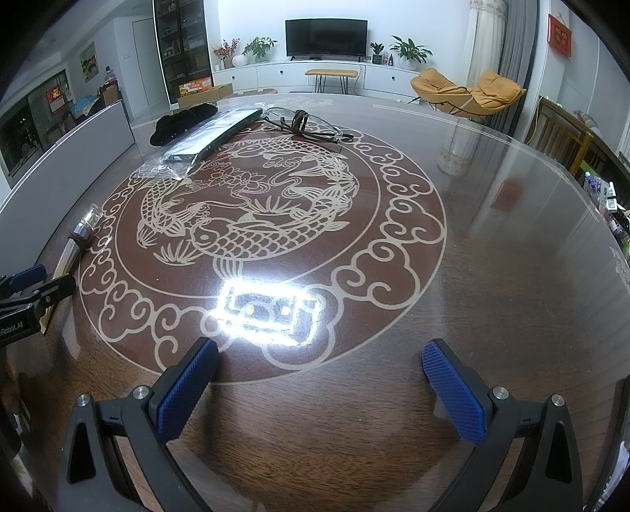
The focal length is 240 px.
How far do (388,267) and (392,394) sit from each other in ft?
0.248

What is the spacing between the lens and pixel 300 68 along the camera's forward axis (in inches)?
78.60

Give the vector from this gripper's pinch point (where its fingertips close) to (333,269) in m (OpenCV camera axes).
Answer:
(0.008, -0.037, 0.016)

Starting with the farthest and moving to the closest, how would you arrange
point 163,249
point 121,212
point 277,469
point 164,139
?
point 164,139 > point 121,212 > point 163,249 > point 277,469

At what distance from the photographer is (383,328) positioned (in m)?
0.123

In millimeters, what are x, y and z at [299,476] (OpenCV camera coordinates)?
(-8, 92, 79)

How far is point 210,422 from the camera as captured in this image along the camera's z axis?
0.303 feet

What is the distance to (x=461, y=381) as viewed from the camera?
0.072 meters

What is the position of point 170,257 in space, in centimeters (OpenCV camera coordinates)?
(-10.7, -0.9, 15.2)

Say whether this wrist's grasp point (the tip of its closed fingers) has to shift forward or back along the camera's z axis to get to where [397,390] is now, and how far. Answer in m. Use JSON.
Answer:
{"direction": "back", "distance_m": 0.026}

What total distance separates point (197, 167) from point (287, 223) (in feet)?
0.491

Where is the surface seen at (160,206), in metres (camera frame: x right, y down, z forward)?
(-0.149, -0.060, 0.189)

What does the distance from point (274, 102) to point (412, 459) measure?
509mm

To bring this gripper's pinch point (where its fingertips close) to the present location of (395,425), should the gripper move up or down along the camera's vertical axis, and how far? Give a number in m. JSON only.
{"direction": "down", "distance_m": 0.036}

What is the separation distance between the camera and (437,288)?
0.136 meters

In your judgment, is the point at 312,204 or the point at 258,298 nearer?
the point at 258,298

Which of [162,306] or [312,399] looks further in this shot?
[162,306]

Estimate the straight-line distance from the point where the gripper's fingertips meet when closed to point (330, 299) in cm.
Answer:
2.1

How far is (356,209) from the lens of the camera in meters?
0.178

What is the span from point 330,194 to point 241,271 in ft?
0.312

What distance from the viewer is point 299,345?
0.117 m

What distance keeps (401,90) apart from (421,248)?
2.762 meters

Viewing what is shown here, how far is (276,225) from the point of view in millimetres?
167

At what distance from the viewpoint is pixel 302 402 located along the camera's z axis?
101 millimetres

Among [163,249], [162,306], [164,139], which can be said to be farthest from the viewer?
[164,139]

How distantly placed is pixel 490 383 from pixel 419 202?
0.148 metres

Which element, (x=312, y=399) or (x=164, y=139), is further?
(x=164, y=139)
